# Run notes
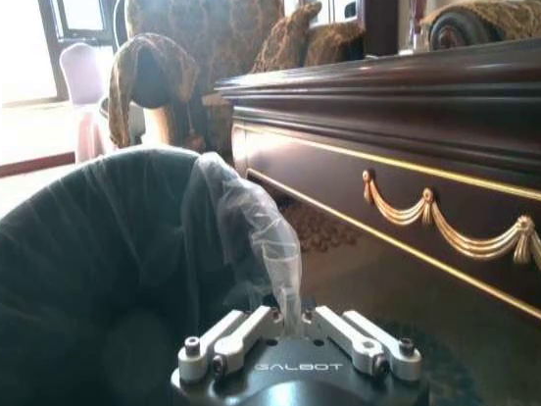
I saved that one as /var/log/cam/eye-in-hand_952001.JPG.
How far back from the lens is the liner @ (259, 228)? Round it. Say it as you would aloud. twenty-two centimetres
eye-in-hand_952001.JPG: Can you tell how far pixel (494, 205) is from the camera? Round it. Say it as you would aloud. thirty-four centimetres
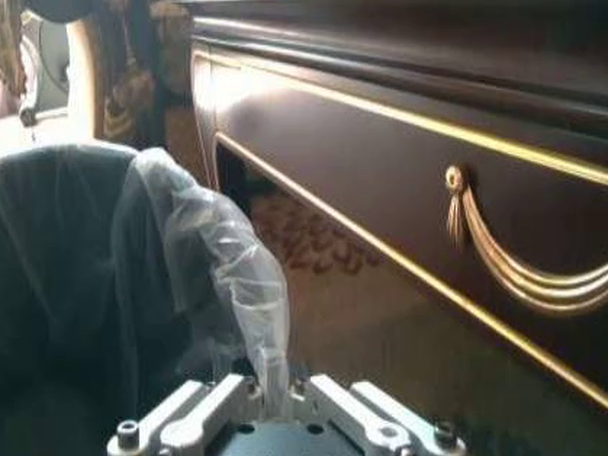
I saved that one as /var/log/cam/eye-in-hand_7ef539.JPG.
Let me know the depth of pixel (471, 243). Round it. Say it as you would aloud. thirty-four centimetres
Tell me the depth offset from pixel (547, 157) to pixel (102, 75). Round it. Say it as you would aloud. eighty-two centimetres
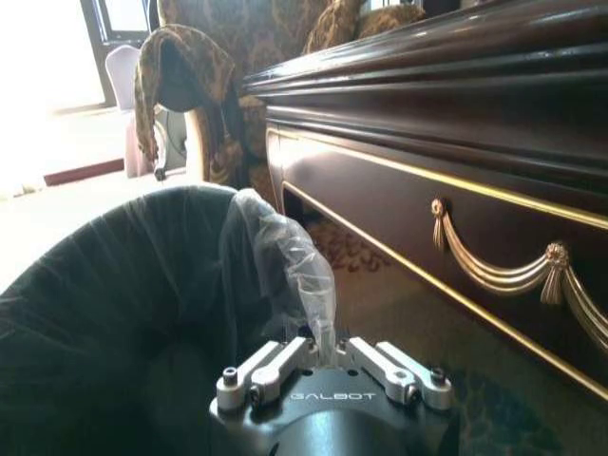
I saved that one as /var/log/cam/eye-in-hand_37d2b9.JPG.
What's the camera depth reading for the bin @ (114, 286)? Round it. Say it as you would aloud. twenty-two centimetres
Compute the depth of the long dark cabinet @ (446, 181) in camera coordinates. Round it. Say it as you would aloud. thirty-one centimetres
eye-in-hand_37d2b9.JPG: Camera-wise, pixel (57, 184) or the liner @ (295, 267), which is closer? the liner @ (295, 267)
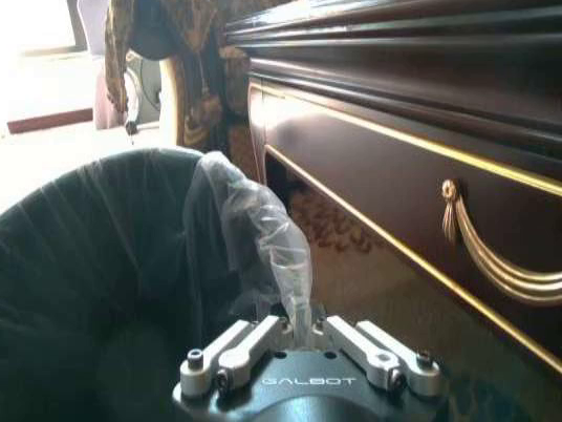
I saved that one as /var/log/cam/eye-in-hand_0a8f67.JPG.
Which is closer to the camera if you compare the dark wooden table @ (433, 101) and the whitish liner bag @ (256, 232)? the whitish liner bag
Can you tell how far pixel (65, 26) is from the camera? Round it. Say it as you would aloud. three hundred seventeen centimetres
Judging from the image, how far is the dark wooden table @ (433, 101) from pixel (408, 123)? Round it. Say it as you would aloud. four centimetres
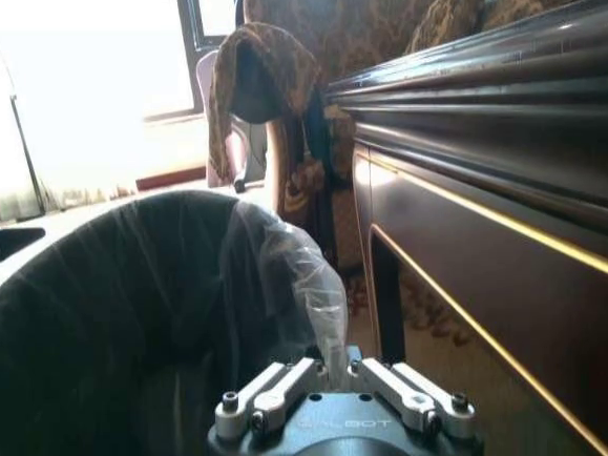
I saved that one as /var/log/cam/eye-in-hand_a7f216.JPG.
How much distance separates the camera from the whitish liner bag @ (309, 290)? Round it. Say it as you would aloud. twenty-one centimetres
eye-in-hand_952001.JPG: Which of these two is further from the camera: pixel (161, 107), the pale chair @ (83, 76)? the pale chair @ (83, 76)
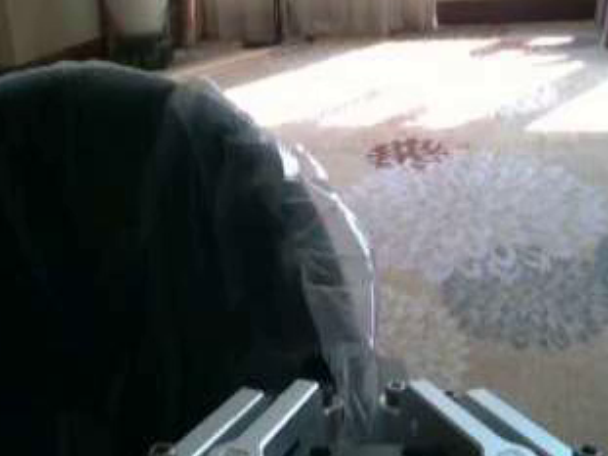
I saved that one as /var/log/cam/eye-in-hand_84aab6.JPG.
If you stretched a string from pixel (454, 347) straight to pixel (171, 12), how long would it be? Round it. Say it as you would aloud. two hundred sixty-four centimetres
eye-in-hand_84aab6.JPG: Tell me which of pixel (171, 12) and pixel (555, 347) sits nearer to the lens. pixel (555, 347)
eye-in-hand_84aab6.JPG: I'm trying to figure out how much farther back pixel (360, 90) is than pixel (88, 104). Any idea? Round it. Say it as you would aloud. two hundred two centimetres
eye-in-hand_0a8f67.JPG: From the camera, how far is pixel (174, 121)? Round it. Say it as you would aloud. one hundred seventeen centimetres
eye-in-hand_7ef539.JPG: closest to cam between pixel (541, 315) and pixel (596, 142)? pixel (596, 142)
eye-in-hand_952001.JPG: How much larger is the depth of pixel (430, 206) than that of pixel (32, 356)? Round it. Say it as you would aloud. twenty centimetres
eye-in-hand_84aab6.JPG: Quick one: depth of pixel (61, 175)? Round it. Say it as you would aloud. twenty-three centimetres
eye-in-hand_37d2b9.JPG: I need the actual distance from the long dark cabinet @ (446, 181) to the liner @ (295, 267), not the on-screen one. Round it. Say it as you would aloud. nineteen centimetres
